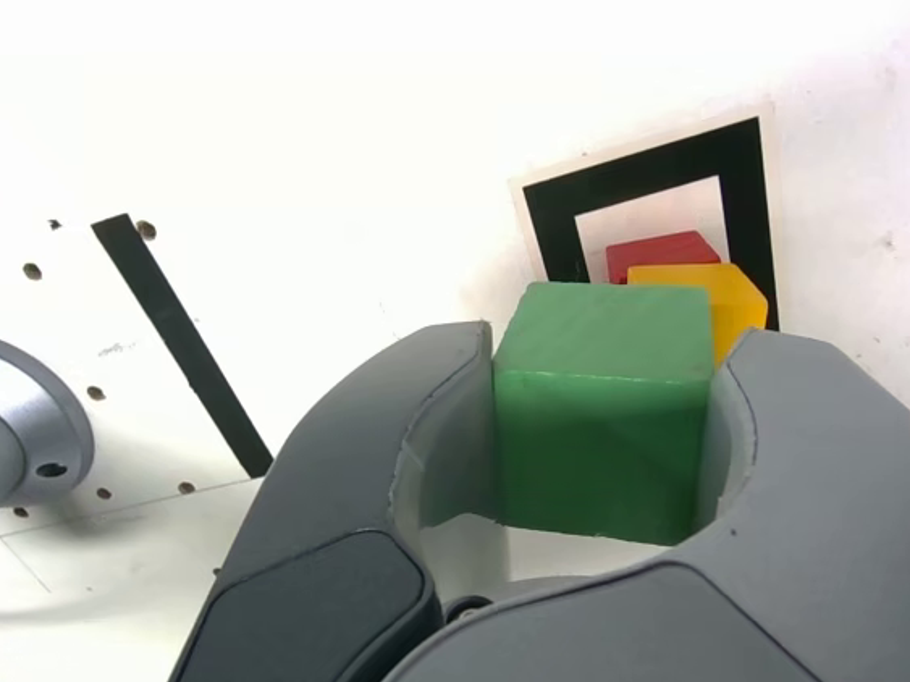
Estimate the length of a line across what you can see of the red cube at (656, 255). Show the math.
Actual size ≈ 4.3 cm
Edges: (607, 265), (710, 246)
Apparent size = sqrt((710 - 607)^2 + (265 - 246)^2) = 105 px
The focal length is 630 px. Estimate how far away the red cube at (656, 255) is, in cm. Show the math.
Distance = focal length * actual size / apparent size = 630 * 4.3 / 105 = 25.8 cm
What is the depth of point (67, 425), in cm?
32.7
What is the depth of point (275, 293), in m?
0.296
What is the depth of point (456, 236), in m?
0.279
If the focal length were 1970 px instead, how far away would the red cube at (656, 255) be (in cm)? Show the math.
Distance = focal length * actual size / apparent size = 1970 * 4.3 / 105 = 80.7 cm
